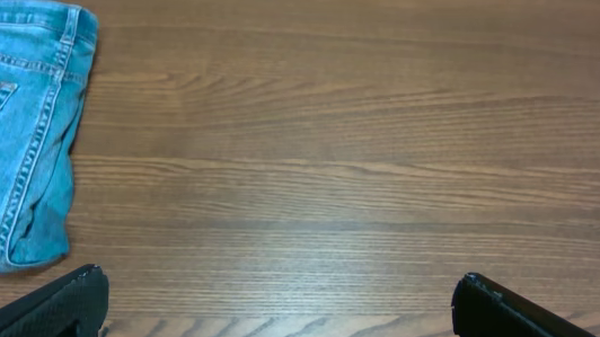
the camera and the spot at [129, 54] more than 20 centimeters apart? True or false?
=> True
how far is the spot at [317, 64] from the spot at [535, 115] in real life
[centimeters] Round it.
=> 30
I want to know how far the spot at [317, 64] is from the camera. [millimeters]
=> 491
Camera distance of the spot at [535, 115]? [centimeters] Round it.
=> 50
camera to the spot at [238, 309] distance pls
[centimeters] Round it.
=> 33
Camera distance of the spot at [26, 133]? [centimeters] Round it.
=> 34
